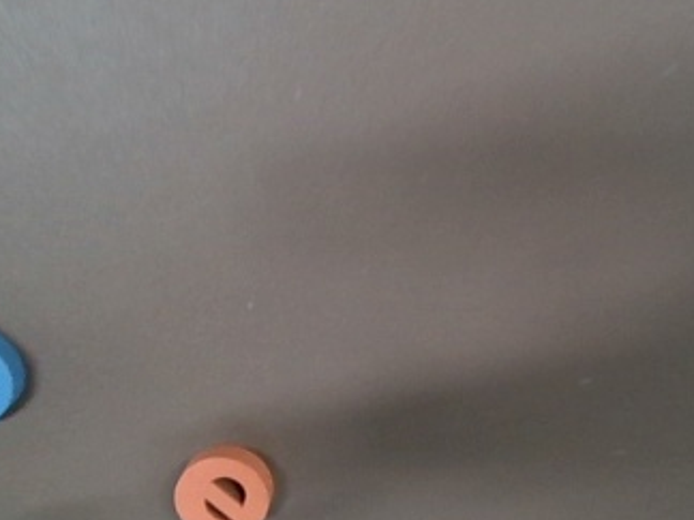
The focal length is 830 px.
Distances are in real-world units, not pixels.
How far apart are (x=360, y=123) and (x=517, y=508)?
115mm

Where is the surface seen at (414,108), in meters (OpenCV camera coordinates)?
(0.017, -0.038, 0.206)

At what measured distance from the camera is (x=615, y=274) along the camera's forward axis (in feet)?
0.698

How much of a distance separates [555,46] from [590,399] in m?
0.094

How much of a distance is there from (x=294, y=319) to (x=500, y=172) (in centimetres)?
6.6

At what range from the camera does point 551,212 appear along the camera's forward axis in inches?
8.27

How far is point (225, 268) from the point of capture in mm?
219

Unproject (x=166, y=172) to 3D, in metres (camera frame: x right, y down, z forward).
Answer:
(-0.046, -0.022, 0.214)

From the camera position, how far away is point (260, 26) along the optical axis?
0.204 metres

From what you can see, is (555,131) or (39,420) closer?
(555,131)

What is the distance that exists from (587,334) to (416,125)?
0.235 feet

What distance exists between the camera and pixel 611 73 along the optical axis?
0.201 metres

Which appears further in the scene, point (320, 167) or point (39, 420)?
point (39, 420)

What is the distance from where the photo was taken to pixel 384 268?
21.6 centimetres

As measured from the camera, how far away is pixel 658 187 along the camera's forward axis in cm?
20.7

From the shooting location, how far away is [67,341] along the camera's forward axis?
0.226 metres

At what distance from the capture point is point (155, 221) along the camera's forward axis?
8.54 inches

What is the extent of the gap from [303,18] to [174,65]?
34 mm

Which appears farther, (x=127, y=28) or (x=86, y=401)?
(x=86, y=401)

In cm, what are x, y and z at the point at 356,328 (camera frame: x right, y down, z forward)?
(0.3, 1.8, 22.0)

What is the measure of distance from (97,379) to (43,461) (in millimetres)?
29
